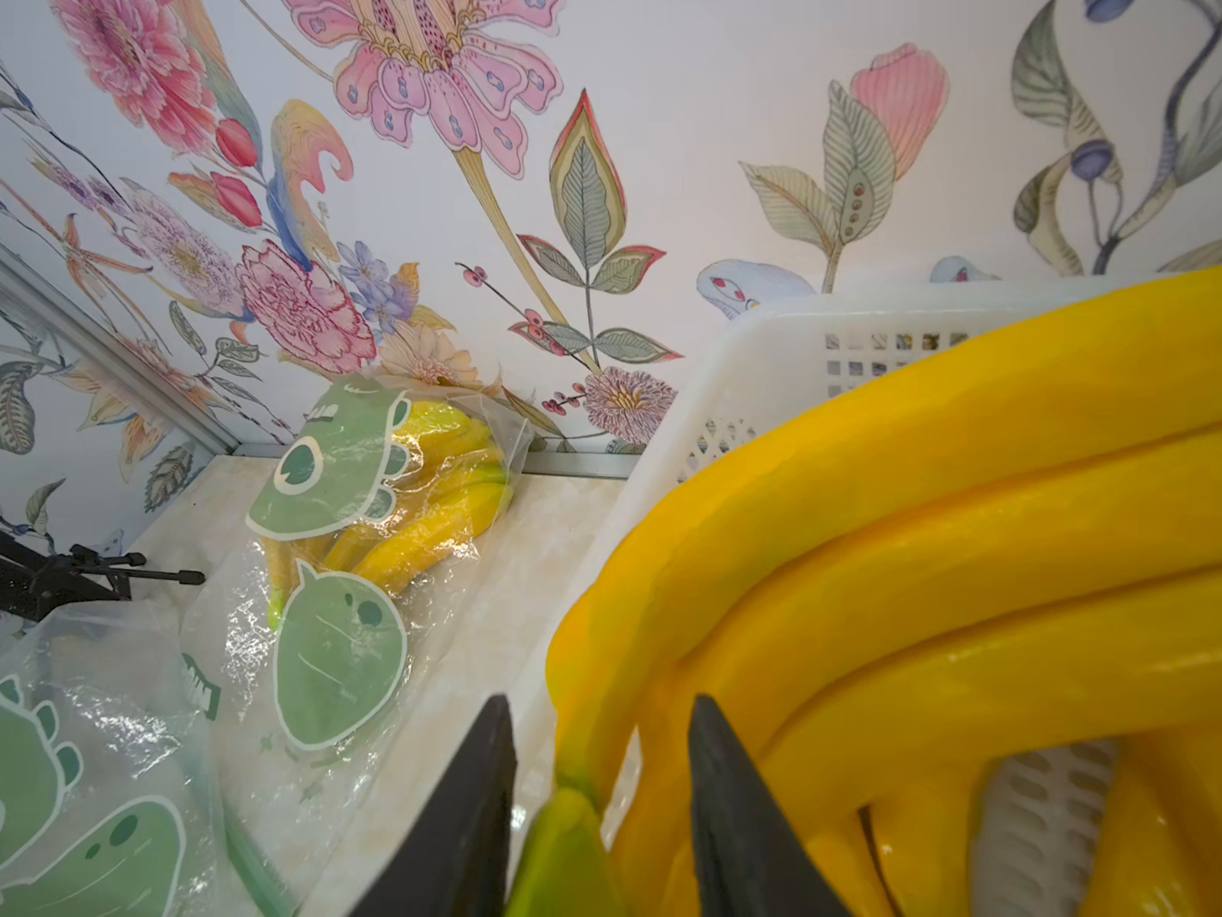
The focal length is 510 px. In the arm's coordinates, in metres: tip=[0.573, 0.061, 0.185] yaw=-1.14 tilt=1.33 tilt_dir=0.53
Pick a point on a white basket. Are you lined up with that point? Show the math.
White basket: at (764, 349)
Where the gripper would land, going straight down: (777, 905)
Offset right in the picture ≈ 0.056 m, ignoring height (the point only appears left of the landing spot because of the viewpoint)
Offset up in the picture ≈ 0.188 m
Picture right, in the arm's axes = (cos(yaw), sin(yaw)) = (cos(-1.14), sin(-1.14)) = (0.418, -0.909)
Picture up, in the arm's axes = (-sin(yaw), cos(yaw)) = (0.909, 0.418)
Move = offset right × picture right + offset up × picture up = 0.056 × (0.418, -0.909) + 0.188 × (0.909, 0.418) = (0.194, 0.028) m
Goal = tip + move = (0.573, 0.061) + (0.194, 0.028) = (0.767, 0.089) m
Distance to move = √(0.194² + 0.028²) = 0.196 m
Lined up (within 0.02 m)? 0.196 ≥ 0.02, so no
